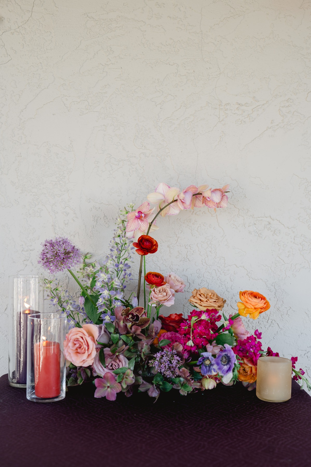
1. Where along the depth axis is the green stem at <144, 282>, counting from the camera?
127.8 centimeters or so.
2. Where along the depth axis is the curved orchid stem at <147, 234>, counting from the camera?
127.5 centimeters or so.
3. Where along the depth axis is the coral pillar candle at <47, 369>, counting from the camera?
104.7 centimeters or so.
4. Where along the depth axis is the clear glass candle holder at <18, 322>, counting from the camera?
117.4 centimeters or so.
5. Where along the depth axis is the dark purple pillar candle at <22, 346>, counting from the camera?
116.3 centimeters or so.
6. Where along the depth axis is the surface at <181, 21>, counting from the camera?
137.9 centimeters or so.
